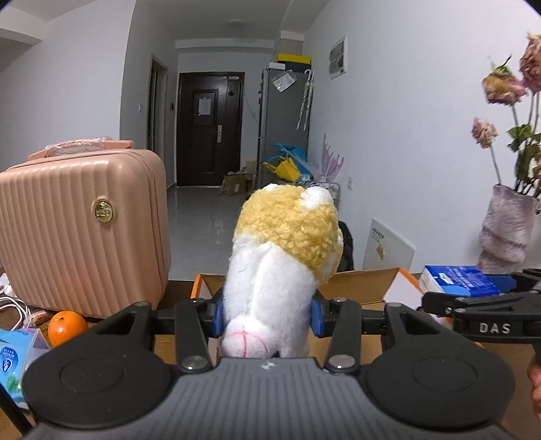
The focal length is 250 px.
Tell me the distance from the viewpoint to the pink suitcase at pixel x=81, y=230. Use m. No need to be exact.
0.24 metres
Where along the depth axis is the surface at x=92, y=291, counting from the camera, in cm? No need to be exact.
27 centimetres
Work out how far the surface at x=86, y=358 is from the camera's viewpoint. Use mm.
49 millimetres
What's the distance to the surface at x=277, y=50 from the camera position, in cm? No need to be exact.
313 centimetres
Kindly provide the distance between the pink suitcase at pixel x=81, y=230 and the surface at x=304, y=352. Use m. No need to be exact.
0.28 metres
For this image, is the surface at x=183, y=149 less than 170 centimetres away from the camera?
No
